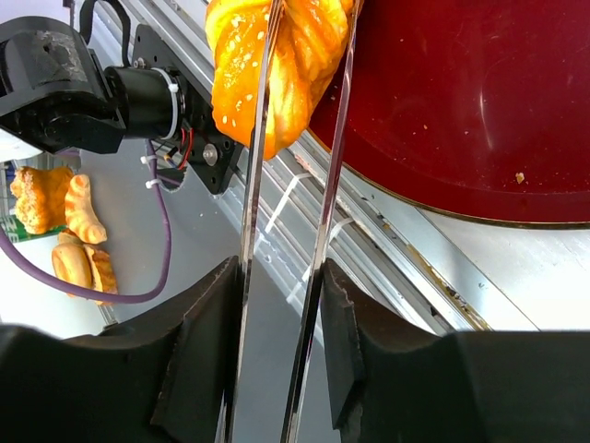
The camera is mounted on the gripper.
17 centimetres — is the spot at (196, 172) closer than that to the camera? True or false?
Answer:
false
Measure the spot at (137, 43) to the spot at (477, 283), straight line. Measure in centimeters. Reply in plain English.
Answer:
They're about 39.6 centimetres apart.
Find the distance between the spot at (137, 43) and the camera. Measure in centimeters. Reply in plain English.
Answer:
38.1 centimetres from the camera.
